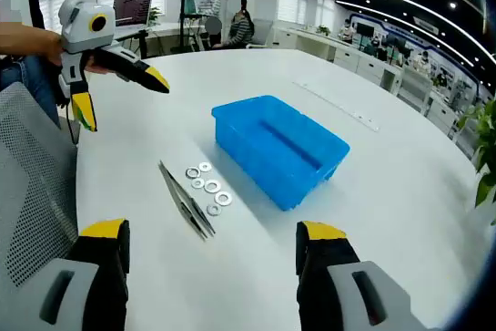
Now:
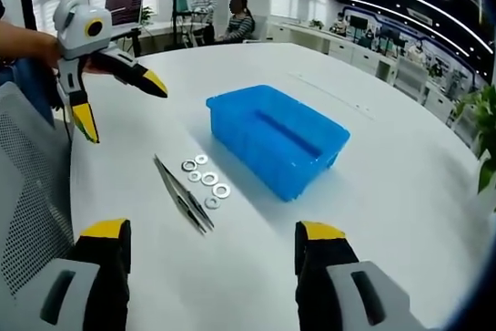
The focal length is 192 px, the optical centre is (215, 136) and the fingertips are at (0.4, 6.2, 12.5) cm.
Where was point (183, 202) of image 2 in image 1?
[186, 208]
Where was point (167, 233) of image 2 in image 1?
[170, 238]
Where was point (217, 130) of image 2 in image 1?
[221, 139]
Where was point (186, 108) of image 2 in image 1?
[191, 116]
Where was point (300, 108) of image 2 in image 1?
[303, 120]
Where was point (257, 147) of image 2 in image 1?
[259, 157]
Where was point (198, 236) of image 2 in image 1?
[200, 242]
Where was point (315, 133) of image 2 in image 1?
[316, 145]
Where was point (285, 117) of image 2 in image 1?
[288, 128]
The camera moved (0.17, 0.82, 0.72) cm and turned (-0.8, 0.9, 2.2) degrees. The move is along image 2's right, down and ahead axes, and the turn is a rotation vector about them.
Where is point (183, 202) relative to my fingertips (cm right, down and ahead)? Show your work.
In image 1: (186, 208)
Lens distortion: small
Corrected for the turn = (186, 208) rotated by (0.8, -0.9, -2.2) degrees = (186, 206)
Disparity in y = 206 - 202 = 4 px, too small to triangulate
Depth by eye ≈ 18.3 cm
Right of the camera ≈ -3.2 cm
Down from the camera ≈ 6.6 cm
Offset = (right, down, depth) - fingertips = (-3.2, 6.6, 18.3) - (0.4, 6.2, 12.5) = (-3.6, 0.4, 5.8) cm
Between the fingers? no
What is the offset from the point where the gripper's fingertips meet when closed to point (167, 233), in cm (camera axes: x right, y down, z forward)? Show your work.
In image 1: (170, 238)
Lens distortion: too large to triangulate
Depth by eye ≈ 15.8 cm
Right of the camera ≈ -4.4 cm
Down from the camera ≈ 9.0 cm
Offset = (right, down, depth) - fingertips = (-4.4, 9.0, 15.8) - (0.4, 6.2, 12.5) = (-4.8, 2.8, 3.3) cm
Between the fingers? no
